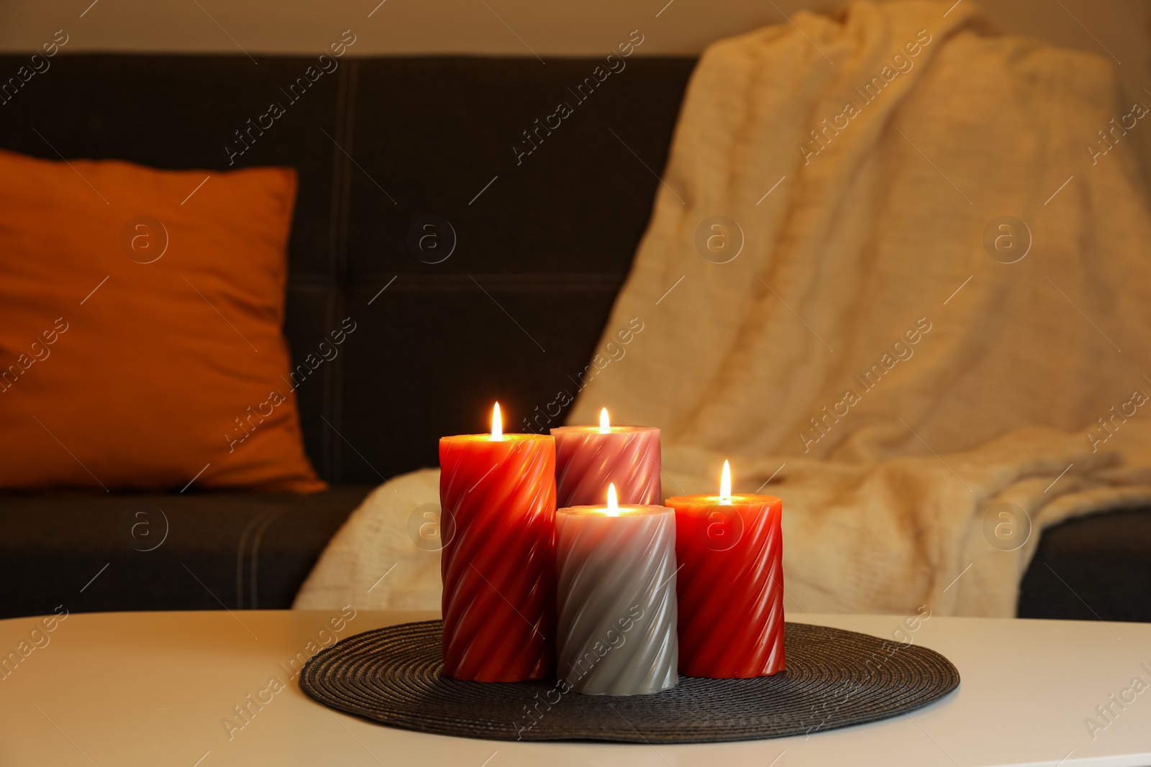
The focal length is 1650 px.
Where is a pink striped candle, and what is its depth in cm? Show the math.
Position in the image: (607, 464)
Opposite edges: (556, 462), (659, 465)
Span in the image = √((659 - 556)² + (465 - 462)²) = 103 px
Real span ≈ 6.4 cm
Distance from the camera = focal length × real span / span in the image = 1650 × 6.4 / 103 = 102.5 cm
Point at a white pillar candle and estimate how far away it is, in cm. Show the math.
Position in the image: (616, 599)
Opposite edges: (611, 487), (621, 694)
Span in the image = √((621 - 611)² + (694 - 487)²) = 207 px
Real span ≈ 12.0 cm
Distance from the camera = focal length × real span / span in the image = 1650 × 12.0 / 207 = 95.7 cm
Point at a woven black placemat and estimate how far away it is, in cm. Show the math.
Position in the image: (659, 718)
Opposite edges: (304, 690), (958, 686)
Span in the image = √((958 - 304)² + (690 - 686)²) = 654 px
Real span ≈ 38.3 cm
Distance from the camera = focal length × real span / span in the image = 1650 × 38.3 / 654 = 96.6 cm
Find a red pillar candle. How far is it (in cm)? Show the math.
Position in the image: (498, 554)
Opposite edges: (498, 405), (500, 681)
Span in the image = √((500 - 498)² + (681 - 405)²) = 276 px
Real span ≈ 16.7 cm
Distance from the camera = focal length × real span / span in the image = 1650 × 16.7 / 276 = 99.8 cm
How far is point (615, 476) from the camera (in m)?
1.03
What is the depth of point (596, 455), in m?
1.03
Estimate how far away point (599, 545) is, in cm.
95.1
